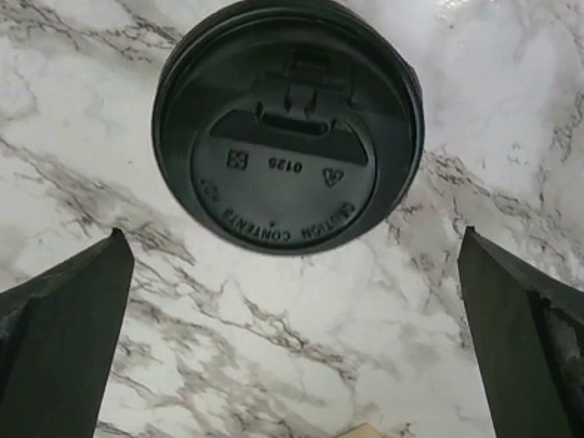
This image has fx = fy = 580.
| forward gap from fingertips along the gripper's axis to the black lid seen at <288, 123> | 5 cm. |
